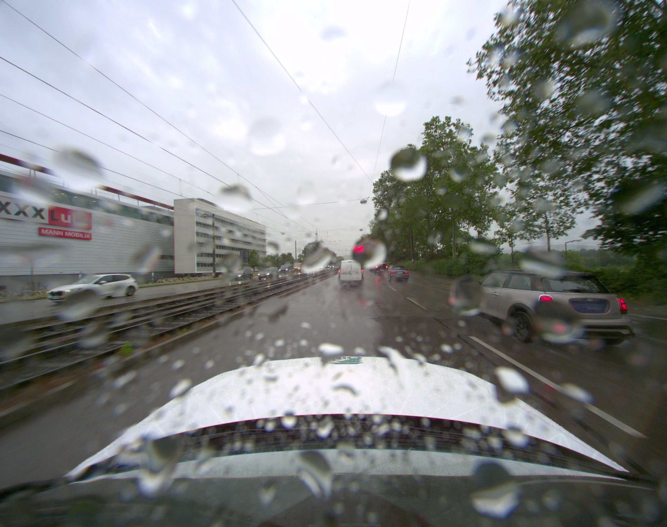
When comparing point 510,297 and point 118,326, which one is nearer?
point 510,297

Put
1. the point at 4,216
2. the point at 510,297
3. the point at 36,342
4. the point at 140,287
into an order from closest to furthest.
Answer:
the point at 510,297 < the point at 36,342 < the point at 140,287 < the point at 4,216

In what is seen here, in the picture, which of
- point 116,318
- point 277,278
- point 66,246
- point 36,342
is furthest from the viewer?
point 66,246

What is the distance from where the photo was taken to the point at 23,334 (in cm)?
718

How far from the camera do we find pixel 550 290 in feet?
14.1

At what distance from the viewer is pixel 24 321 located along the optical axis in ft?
27.0

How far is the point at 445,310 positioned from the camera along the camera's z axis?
26.8ft

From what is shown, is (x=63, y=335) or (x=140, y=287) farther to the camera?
(x=140, y=287)

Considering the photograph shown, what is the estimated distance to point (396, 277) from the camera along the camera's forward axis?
21.1 metres

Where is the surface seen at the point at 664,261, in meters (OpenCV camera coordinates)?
(10.19, -0.02, 7.80)

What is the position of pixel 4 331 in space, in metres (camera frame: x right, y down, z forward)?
(-10.18, 2.10, 7.62)

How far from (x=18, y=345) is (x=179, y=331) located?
139 inches

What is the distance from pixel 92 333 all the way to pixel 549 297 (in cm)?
1069

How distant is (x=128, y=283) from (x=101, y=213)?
7563 centimetres

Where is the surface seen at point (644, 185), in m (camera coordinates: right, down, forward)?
(10.86, -2.67, 8.86)

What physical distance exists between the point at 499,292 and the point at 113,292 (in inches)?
823

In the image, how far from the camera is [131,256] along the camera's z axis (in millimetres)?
78545

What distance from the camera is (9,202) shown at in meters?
51.6

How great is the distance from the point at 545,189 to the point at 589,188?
1.71m

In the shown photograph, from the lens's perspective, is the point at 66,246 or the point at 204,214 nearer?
the point at 204,214

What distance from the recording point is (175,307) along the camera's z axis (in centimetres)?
1099

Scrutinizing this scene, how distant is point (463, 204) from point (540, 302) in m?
27.2

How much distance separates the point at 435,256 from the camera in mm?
35125
